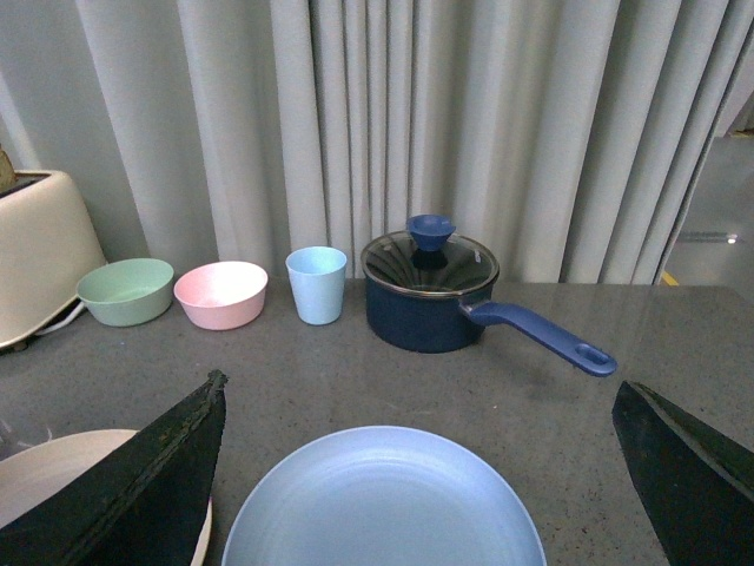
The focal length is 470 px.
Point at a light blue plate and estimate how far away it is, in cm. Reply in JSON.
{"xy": [382, 501], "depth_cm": 38.5}
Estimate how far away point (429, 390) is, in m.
0.503
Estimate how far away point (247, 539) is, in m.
0.338
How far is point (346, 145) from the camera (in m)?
0.597
